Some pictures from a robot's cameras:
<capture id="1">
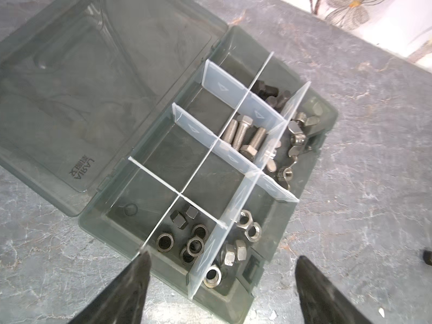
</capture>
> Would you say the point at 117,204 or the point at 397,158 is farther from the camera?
point at 397,158
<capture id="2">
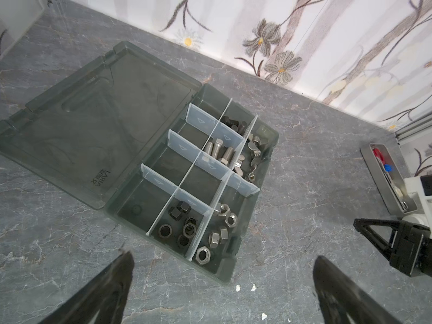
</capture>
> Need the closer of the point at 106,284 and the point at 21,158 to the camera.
point at 106,284
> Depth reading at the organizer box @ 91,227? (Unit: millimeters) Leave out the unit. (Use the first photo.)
188
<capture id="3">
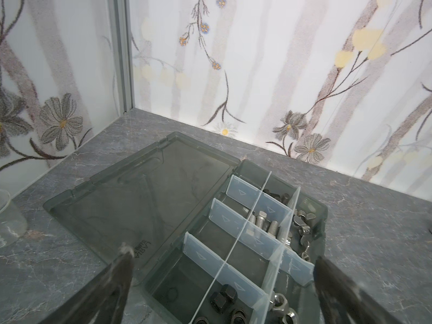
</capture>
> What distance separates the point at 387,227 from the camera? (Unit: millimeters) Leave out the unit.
427
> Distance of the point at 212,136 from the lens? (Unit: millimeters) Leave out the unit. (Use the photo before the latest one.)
389
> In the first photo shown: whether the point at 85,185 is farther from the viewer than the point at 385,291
nope
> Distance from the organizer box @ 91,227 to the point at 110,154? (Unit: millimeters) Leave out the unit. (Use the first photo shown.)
86
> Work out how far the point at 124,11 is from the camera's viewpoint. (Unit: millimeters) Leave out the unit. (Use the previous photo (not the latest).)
458
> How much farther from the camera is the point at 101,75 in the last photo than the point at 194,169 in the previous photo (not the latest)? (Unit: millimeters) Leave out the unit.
104
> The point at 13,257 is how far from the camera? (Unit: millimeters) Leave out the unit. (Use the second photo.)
239
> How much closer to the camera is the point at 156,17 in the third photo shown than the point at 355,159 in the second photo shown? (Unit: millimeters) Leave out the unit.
86
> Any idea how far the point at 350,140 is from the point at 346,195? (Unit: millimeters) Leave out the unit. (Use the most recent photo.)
168
